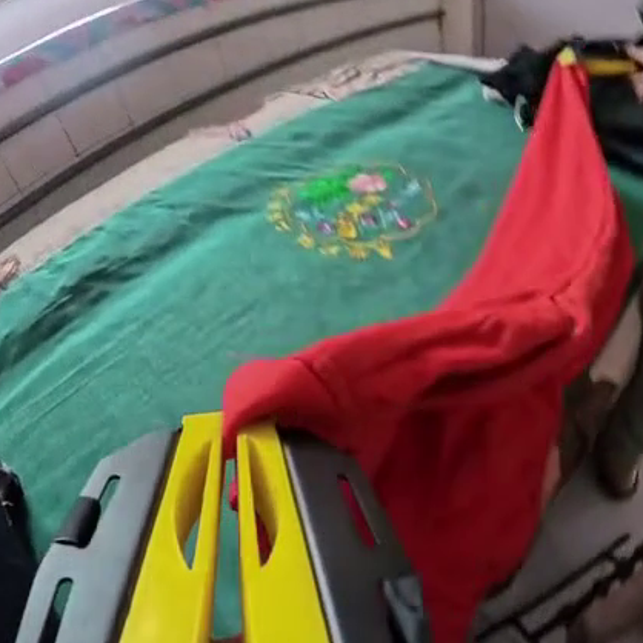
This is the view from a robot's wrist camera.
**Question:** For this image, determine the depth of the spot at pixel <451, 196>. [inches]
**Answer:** 36.6 in.

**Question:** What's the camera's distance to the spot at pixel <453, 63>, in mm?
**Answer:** 1562 mm.

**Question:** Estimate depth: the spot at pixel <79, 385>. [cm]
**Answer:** 66.6 cm.

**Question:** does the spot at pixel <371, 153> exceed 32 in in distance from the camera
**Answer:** Yes.

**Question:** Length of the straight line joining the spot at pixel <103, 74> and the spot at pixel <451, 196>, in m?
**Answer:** 1.546 m.

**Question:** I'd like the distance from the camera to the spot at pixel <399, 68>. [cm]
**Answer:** 158.6 cm.

